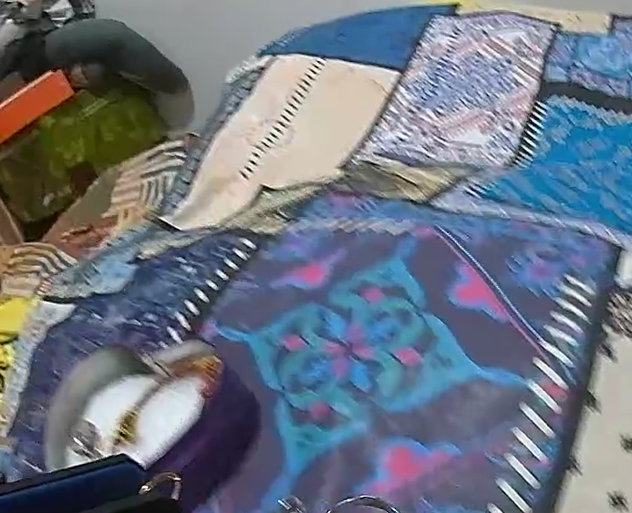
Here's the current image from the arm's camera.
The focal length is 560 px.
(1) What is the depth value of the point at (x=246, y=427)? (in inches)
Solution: 9.3 in
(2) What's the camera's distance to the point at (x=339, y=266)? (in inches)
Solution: 11.8 in
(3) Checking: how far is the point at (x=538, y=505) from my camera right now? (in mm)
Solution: 175 mm
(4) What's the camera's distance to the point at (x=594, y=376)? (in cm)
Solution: 19.7 cm
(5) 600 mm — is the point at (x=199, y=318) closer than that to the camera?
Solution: yes
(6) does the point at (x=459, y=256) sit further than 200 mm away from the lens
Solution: yes
